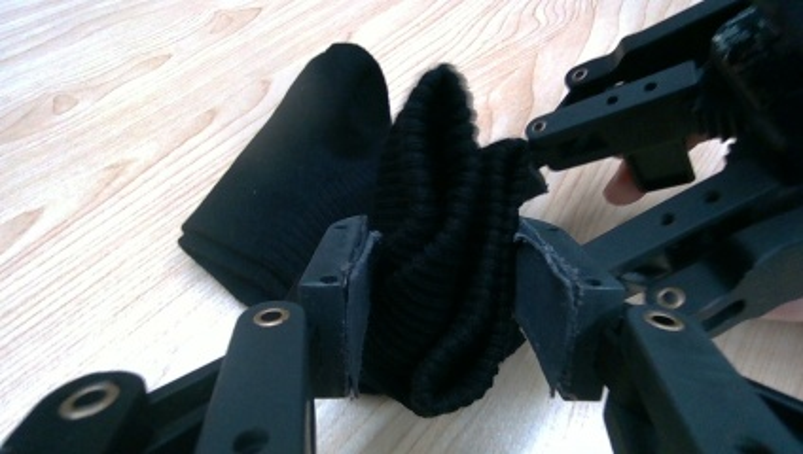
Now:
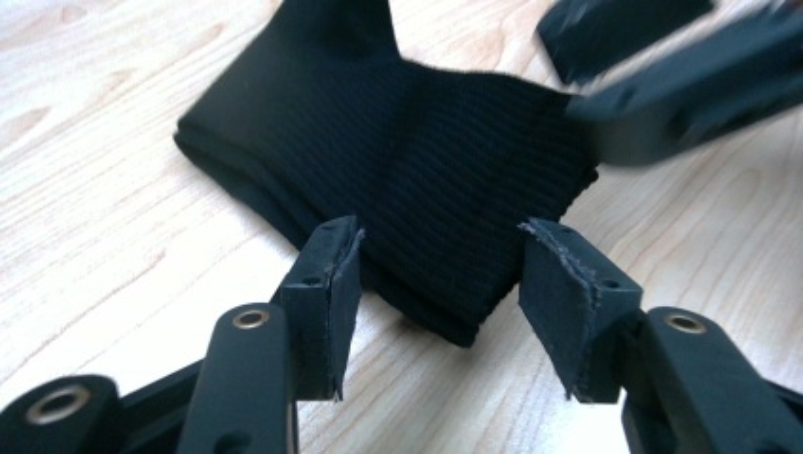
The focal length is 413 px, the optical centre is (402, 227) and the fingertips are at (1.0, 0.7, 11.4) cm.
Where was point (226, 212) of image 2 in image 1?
[231, 316]
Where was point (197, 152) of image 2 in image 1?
[205, 259]
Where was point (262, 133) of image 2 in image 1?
[272, 244]
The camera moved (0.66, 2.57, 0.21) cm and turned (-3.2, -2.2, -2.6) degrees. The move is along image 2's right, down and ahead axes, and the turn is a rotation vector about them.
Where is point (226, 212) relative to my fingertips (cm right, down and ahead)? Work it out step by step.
Match in image 1: (231, 316)
Lens distortion: small
With the camera's turn undone = (231, 316) rotated by (3.2, 2.2, 2.6) degrees = (248, 284)
Parallax in y = 284 - 212 = 72 px
Pixels from centre = 284 - 227 = 57 px
Depth = (focal length · move down - pixels from centre · move ahead) / parallax = (413 · 2.57 - 57 · 0.21) / 72 = (1061.41 - 11.97) / 72 = 1049.44 / 72 = 14.6 cm
Right of the camera = (x - centre x) · depth / focal length = (226 - 402) · 14.6 / 413 = -6.2 cm
Down from the camera = (y - centre y) · depth / focal length = (212 - 227) · 14.6 / 413 = -0.5 cm
From the fingertips = (right, down, depth) - fingertips = (-6.2, -0.5, 14.6) - (1.0, 0.7, 11.4) = (-7.2, -1.2, 3.2) cm
Would closing now pinch that exact spot? no
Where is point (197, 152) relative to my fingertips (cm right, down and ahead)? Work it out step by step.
Match in image 1: (205, 259)
Lens distortion: small
With the camera's turn undone = (205, 259) rotated by (3.2, 2.2, 2.6) degrees = (224, 227)
Parallax in y = 227 - 152 = 75 px
Pixels from centre = 227 - 227 = 0 px
Depth = (focal length · move down - pixels from centre · move ahead) / parallax = (413 · 2.57 - 0 · 0.21) / 75 = (1061.41 - 0) / 75 = 1061.41 / 75 = 14.2 cm
Right of the camera = (x - centre x) · depth / focal length = (197 - 402) · 14.2 / 413 = -7.0 cm
Down from the camera = (y - centre y) · depth / focal length = (152 - 227) · 14.2 / 413 = -2.6 cm
From the fingertips = (right, down, depth) - fingertips = (-7.0, -2.6, 14.2) - (1.0, 0.7, 11.4) = (-8.0, -3.3, 2.8) cm
Would closing now pinch that exact spot? no
